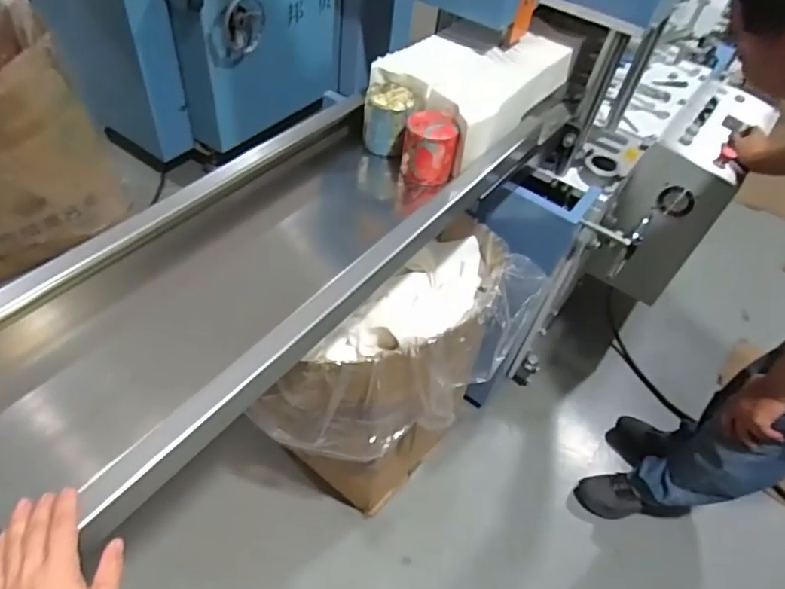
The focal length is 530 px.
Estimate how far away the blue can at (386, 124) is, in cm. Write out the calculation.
Edges: (388, 81), (388, 157)
Actual size ≈ 13.3 cm
Size in the image = 157 − 81 = 76 px
Depth = focal length × actual size ÷ size in the image = 530 × 13.3 ÷ 76 = 92.8 cm
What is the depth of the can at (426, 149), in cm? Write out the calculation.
Edges: (429, 110), (429, 187)
Actual size ≈ 13.0 cm
Size in the image = 187 − 110 = 77 px
Depth = focal length × actual size ÷ size in the image = 530 × 13.0 ÷ 77 = 89.5 cm
